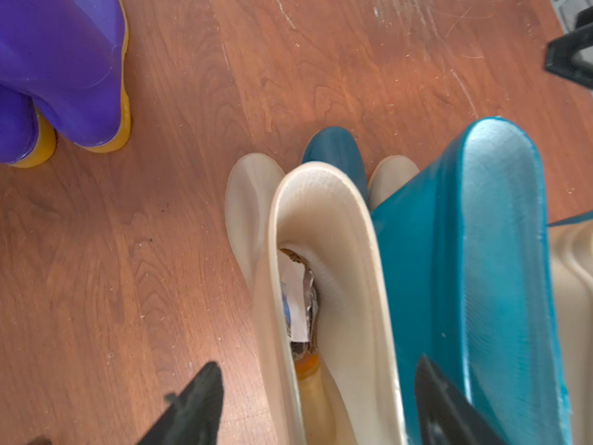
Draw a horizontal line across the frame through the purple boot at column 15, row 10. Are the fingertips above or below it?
Below
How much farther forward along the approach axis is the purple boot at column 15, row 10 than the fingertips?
15.3 centimetres
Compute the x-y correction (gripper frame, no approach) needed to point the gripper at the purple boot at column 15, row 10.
Left by 18.8 centimetres; up by 10.2 centimetres
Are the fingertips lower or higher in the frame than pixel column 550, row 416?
Higher
